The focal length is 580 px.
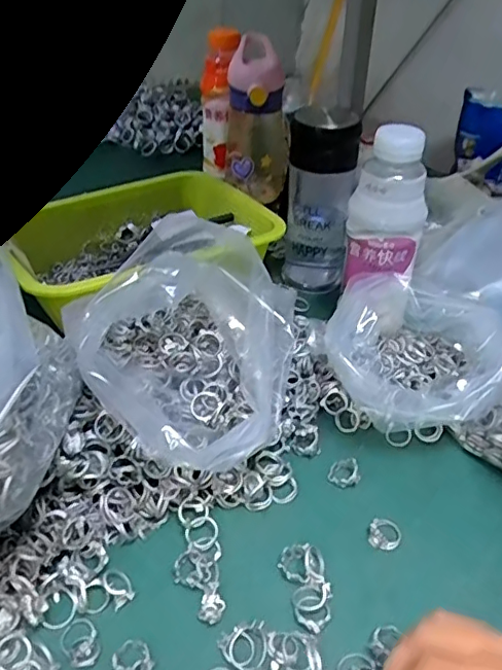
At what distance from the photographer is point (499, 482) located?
43.1cm

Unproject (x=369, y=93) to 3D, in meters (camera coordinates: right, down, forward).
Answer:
(0.516, -1.049, 2.489)

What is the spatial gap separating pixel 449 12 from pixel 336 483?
1855 millimetres

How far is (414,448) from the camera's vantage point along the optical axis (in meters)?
0.458

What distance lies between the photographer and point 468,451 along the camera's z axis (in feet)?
1.478

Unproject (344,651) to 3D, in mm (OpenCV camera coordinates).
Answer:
(54, 182, 331)

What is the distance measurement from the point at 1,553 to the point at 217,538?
13.3 cm

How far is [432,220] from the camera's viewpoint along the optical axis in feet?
2.462

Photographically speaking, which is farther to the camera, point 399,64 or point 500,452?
point 399,64

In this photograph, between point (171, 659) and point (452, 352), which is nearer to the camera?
point (171, 659)

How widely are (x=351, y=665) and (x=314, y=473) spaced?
0.446ft

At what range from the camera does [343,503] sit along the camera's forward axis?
41.5 cm

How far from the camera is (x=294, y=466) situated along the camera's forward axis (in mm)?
436

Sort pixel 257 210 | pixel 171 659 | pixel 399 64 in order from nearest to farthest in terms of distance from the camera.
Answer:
1. pixel 171 659
2. pixel 257 210
3. pixel 399 64

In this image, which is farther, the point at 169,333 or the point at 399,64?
the point at 399,64

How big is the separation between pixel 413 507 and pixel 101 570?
0.708 feet

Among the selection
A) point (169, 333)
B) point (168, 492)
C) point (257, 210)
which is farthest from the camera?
point (257, 210)

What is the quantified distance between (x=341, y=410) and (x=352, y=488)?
0.240ft

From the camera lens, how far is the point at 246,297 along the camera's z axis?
1.488ft

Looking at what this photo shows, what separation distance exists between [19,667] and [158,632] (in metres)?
0.077

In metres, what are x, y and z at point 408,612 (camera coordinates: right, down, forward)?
(0.097, 0.170, 0.352)

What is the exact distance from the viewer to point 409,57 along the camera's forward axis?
2.163 m

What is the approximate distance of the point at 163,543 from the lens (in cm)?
39.1
